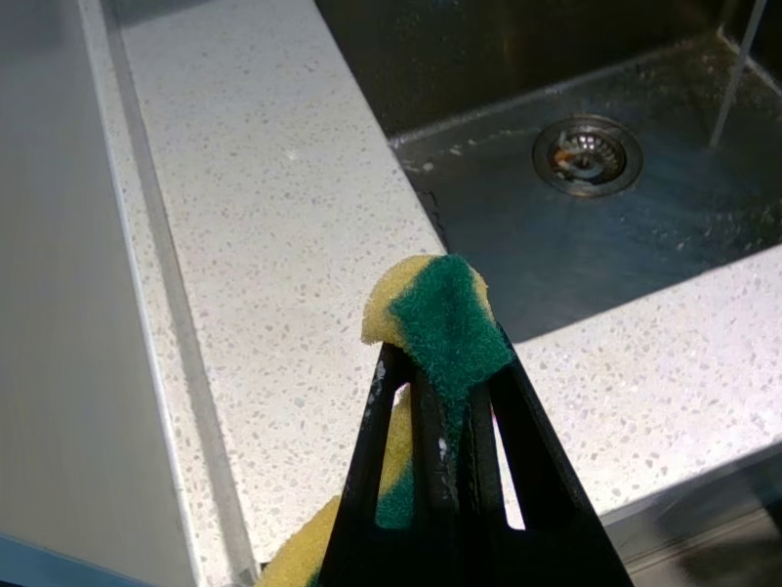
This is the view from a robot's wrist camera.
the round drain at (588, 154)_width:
11 centimetres
